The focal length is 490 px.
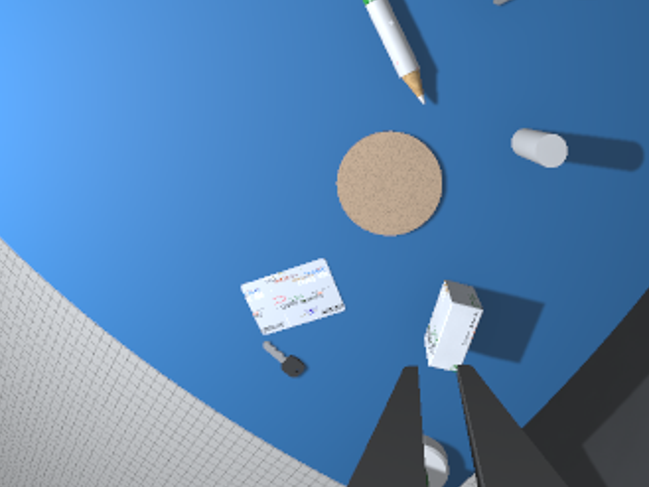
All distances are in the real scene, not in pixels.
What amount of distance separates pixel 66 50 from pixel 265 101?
0.22m

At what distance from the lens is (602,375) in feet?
2.35

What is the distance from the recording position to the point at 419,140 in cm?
40.0

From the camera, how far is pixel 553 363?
1.469 feet

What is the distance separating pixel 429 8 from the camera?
1.219 feet

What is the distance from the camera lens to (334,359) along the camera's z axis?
18.59 inches

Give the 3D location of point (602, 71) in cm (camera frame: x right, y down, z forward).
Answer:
(24.0, -15.1, 36.5)

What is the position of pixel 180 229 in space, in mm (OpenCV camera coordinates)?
(-136, -12, 454)

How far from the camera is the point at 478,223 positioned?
418 millimetres

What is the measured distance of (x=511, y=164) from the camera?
399mm

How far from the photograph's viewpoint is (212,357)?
0.49 m

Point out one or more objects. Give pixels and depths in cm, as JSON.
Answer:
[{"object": "coaster", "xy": [389, 184], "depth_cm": 41.4}, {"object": "marker", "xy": [393, 38], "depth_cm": 36.6}, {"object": "card", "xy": [292, 296], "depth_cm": 45.7}, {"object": "cylinder", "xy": [539, 146], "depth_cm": 32.5}, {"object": "key", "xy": [287, 361], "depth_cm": 47.5}, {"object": "box", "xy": [452, 326], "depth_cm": 39.0}]
